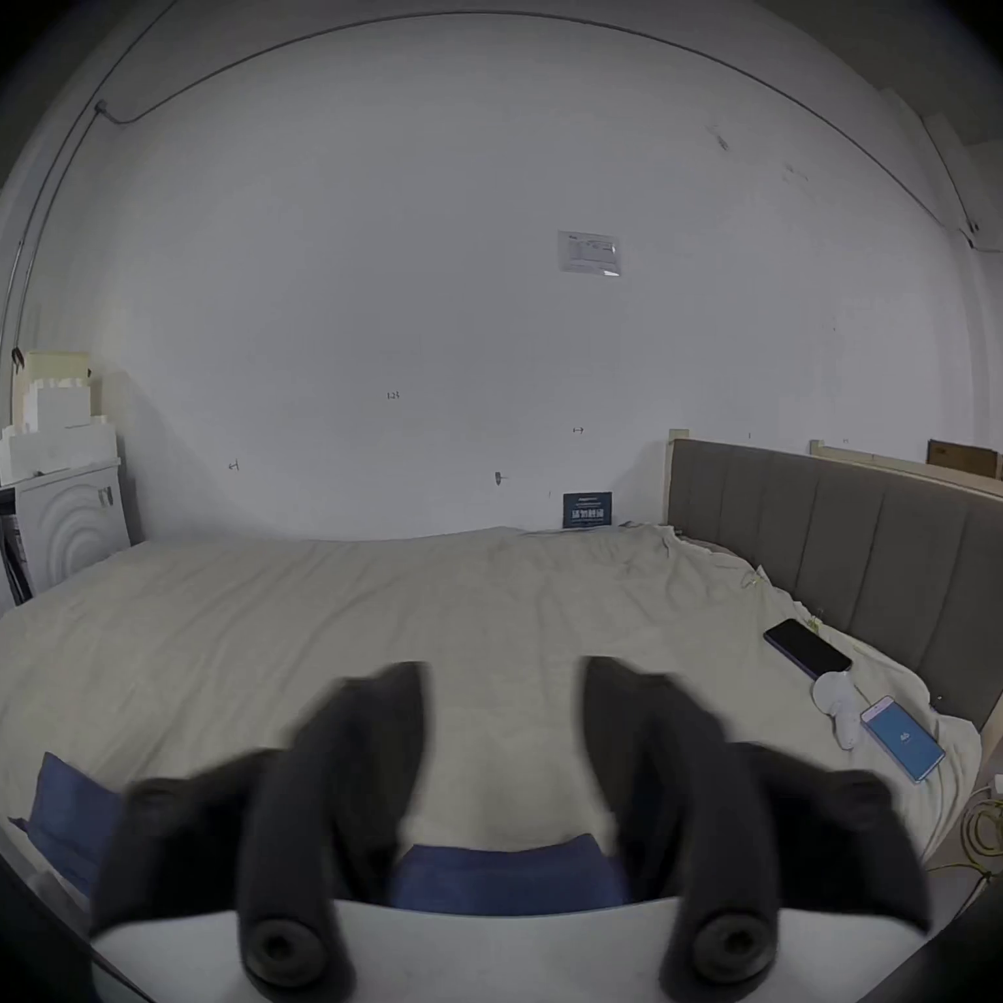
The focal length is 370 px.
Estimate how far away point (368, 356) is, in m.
1.106
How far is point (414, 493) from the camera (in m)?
1.211
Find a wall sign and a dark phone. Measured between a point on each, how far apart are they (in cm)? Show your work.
Wall sign: at (583, 510), depth ≈ 127.5 cm
Dark phone: at (792, 638), depth ≈ 48.0 cm
Offset in the image plane ≈ 29.8 cm
Depth offset = 127.5 − 48.0 = 79.5 cm
Distance = √(offset in the image plane² + depth offset²) = √(29.8² + 79.5²) = 84.9 cm
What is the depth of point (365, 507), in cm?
120.4
